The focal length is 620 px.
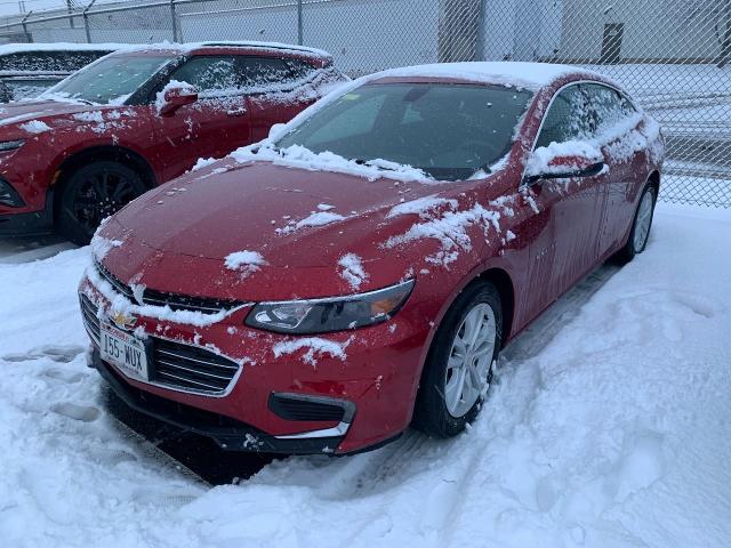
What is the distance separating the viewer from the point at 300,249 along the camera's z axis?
7.56 feet

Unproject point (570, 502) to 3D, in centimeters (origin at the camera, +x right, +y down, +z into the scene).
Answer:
(73, 82, 223)

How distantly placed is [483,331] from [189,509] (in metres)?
1.40

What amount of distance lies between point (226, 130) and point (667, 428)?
14.6ft

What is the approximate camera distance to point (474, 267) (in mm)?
2482

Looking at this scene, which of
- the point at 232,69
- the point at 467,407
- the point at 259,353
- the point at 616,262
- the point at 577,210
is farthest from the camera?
the point at 232,69

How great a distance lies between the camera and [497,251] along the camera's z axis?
2637 millimetres

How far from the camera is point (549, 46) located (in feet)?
36.3

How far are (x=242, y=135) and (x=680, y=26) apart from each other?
27.5 ft

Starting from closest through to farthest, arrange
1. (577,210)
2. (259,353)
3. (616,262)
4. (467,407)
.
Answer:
1. (259,353)
2. (467,407)
3. (577,210)
4. (616,262)

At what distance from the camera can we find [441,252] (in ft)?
7.82

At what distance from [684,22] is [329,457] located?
35.4 ft

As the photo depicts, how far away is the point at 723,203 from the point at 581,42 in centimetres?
606

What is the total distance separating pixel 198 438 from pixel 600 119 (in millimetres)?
3128

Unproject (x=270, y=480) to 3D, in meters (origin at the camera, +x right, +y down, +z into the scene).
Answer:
(-0.37, 0.80, 2.41)

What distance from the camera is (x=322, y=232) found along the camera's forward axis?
2410 mm

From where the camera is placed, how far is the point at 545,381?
3.01m

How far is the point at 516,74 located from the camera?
3549mm

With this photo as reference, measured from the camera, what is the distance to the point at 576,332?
3529 mm

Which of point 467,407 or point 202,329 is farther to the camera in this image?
point 467,407

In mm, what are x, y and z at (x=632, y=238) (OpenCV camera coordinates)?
(1990, -268, 4645)

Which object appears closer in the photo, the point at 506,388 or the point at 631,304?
the point at 506,388
